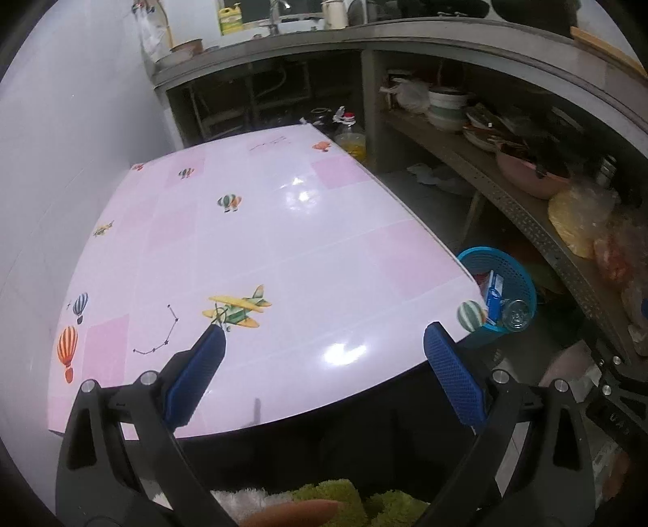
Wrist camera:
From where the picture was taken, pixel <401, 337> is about 19 centimetres away.
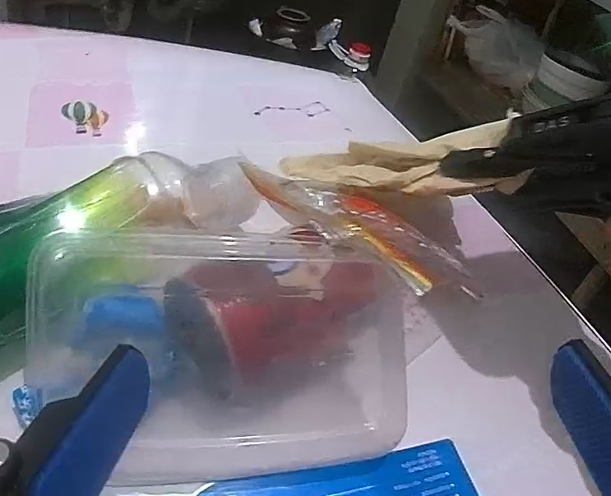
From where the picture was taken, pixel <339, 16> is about 148 centimetres away.
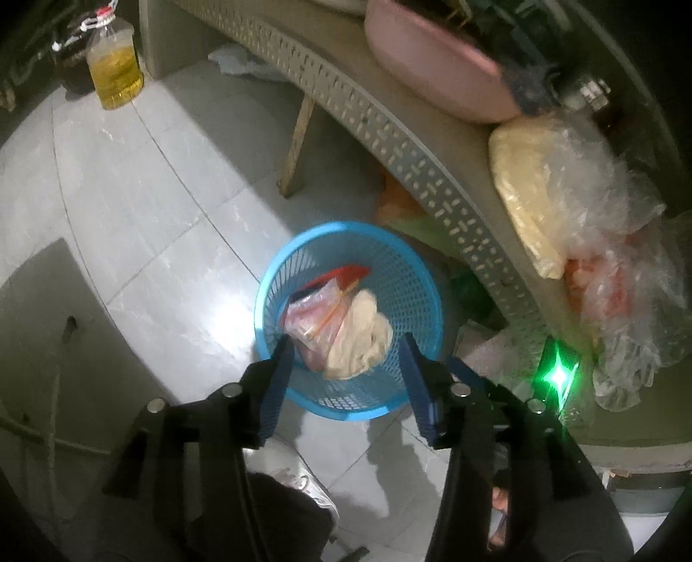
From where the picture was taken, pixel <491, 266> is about 24 centimetres away.
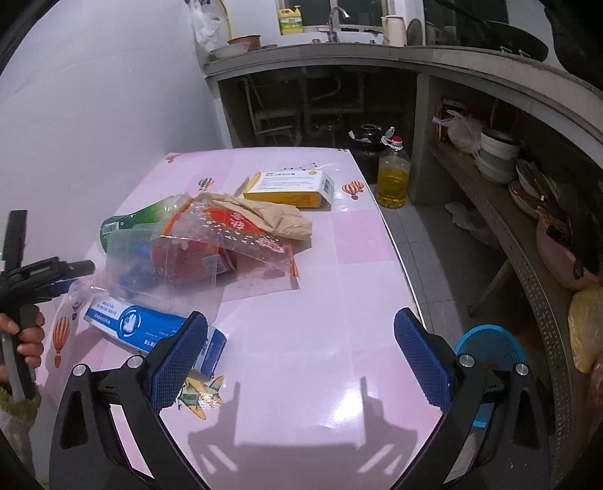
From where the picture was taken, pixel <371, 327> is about 20 centimetres away.
